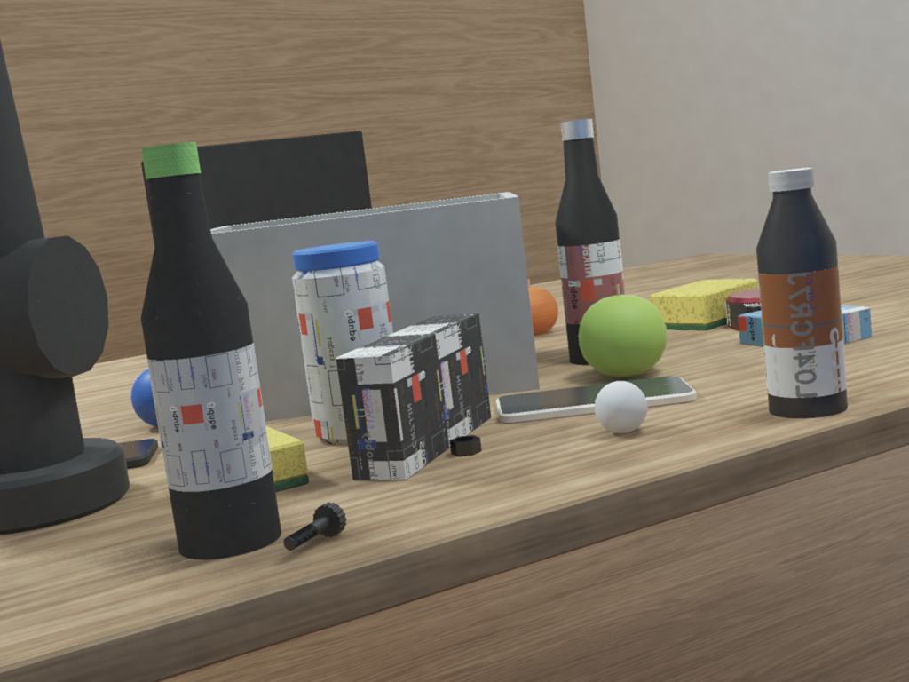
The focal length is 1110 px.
What's the depth to the spot at pixel 628,159? I need it in centimeters. Number only. 559.5
Distance of the box at 413,395 from the lens? I need it in centimeters. Number only. 75.7
Measure how far the bolt at 322,525 and the box at 413,395 are from each other. I need it in centimeters. Number only. 15.2
Please tell me the depth of the bolt at 322,525 as seen from the camera. I need it in centimeters. Number only. 62.8
Does the camera see the bottle at 203,373 from a shorter distance than the nut at 465,446? Write 1 for yes and 0 for no. 1
Pick the nearer of the spot at pixel 367,122 and the spot at pixel 585,232. spot at pixel 585,232
which is deeper the spot at pixel 296,358 or the spot at pixel 558,578 spot at pixel 558,578
Range to the spot at pixel 90,290? I need it in centimeters. Number only. 77.7
